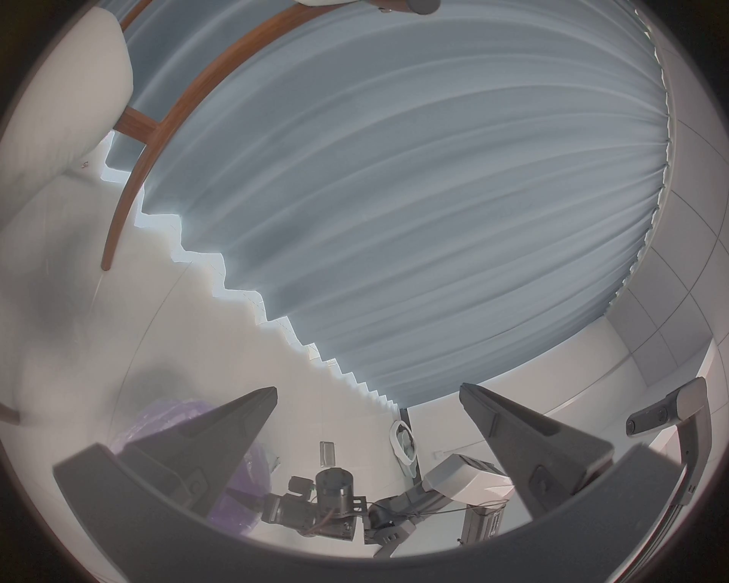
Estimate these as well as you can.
The spot at pixel <451, 260> farther than the spot at pixel <265, 176> by in metres?

I'd say 0.343 m.

The spot at pixel <442, 343> farther than the spot at pixel <280, 455> by in metres?

I'd say 0.560 m.

The spot at pixel <385, 468> farther than the spot at pixel <267, 430> by in metres?

I'd say 0.620 m.

Estimate the true distance between the spot at pixel <378, 256> and the spot at pixel <265, 176>. Report lengths in metres.

Looks like 0.407 m.

I want to know how far the spot at pixel <378, 256> is from the camera. Report lengths in metres.

Estimated at 0.645 m.

How far do you reckon the spot at pixel <280, 455> is from the spot at pixel <451, 260> in metres?

I get 0.950 m.

distance the spot at pixel <442, 343> and the spot at pixel <385, 468>
Report lengths in metres.

That's roughly 1.056 m.

